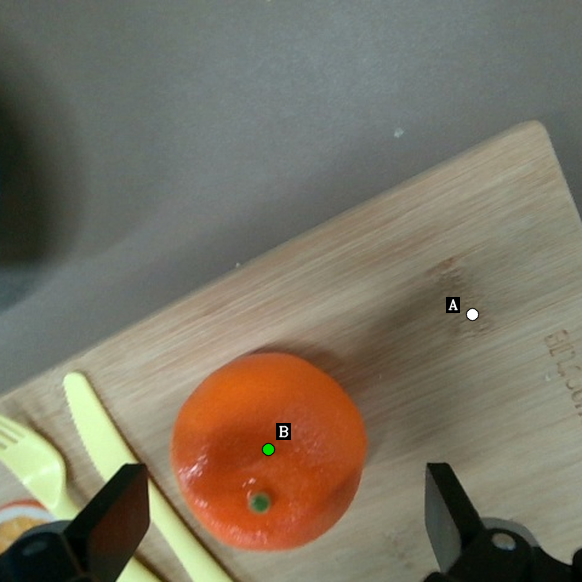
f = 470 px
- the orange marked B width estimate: 72 millimeters
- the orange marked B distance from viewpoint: 162 millimeters
